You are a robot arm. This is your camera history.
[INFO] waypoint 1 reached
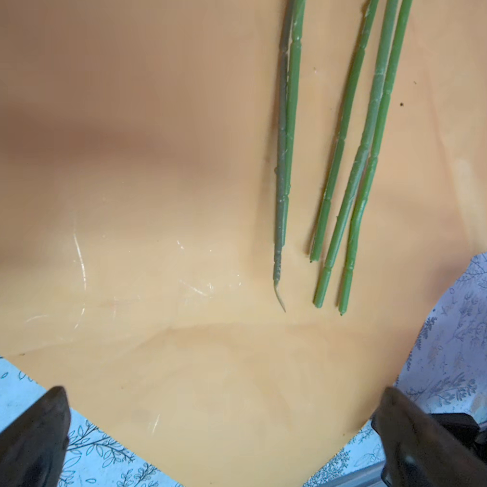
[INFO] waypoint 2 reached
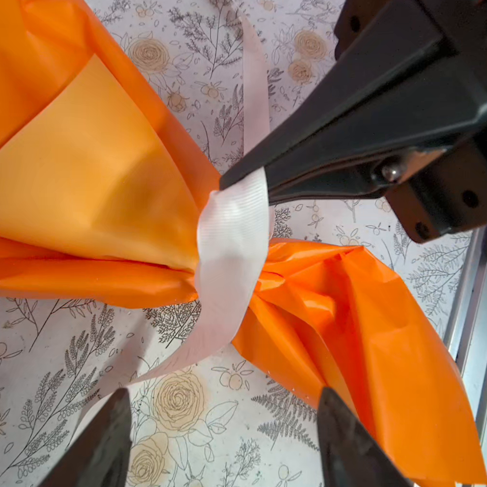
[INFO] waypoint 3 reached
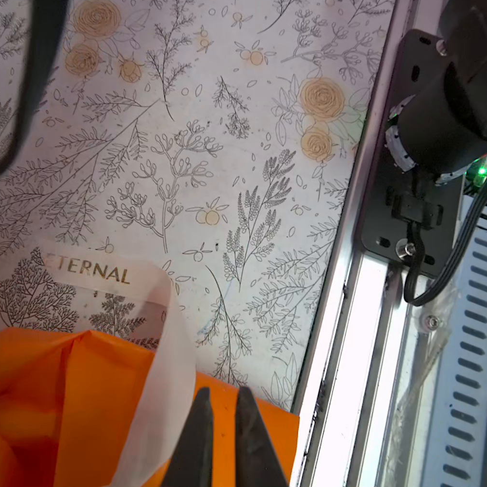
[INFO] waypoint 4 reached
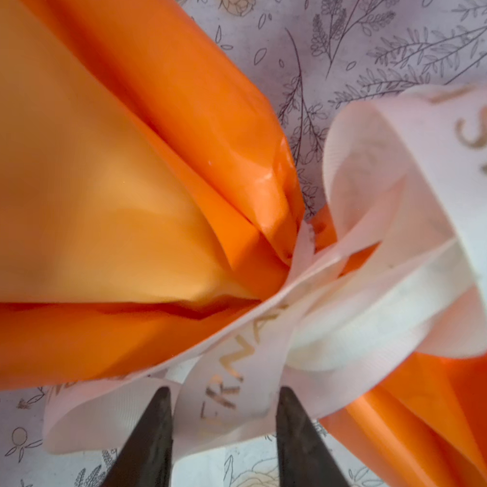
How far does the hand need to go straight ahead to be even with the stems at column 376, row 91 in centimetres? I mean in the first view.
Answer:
15 cm
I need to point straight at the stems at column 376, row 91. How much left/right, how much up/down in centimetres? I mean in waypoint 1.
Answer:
right: 10 cm, then up: 6 cm
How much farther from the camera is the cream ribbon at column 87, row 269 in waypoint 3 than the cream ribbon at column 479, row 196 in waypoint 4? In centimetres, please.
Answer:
17 cm
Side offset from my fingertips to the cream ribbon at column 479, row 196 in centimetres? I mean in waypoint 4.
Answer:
right: 4 cm
